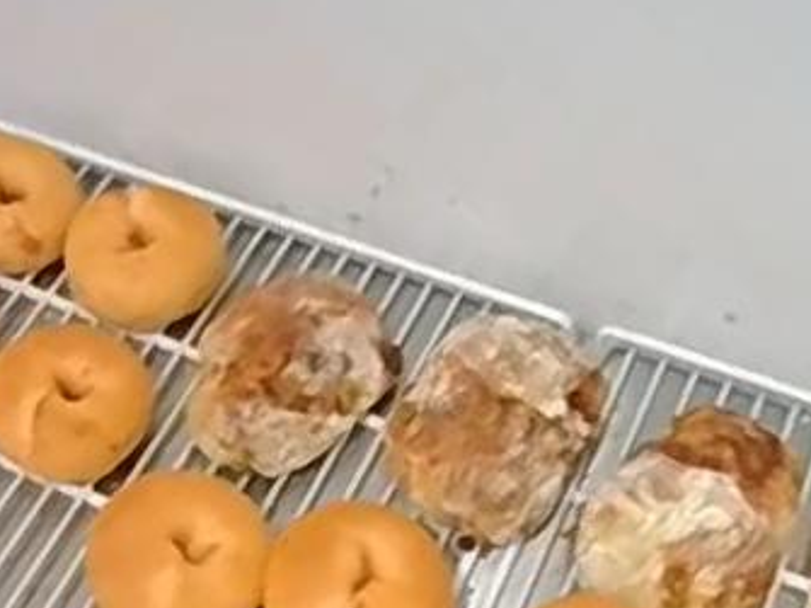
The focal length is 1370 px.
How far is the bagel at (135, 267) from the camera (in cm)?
89.4
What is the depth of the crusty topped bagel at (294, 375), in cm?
83.7
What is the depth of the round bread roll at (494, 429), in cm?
81.1
